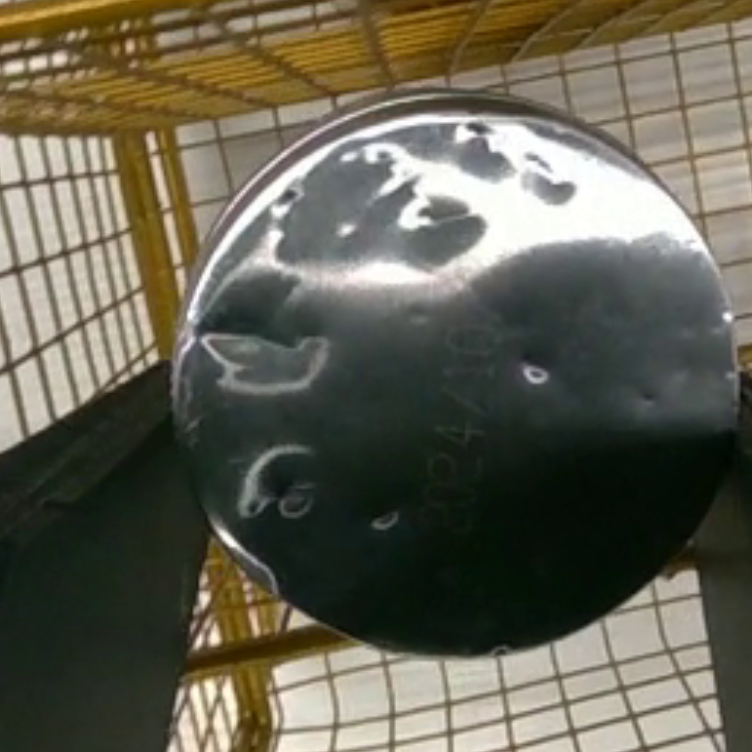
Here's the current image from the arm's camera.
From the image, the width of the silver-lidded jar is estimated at 56 mm.
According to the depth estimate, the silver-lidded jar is 113 mm from the camera.
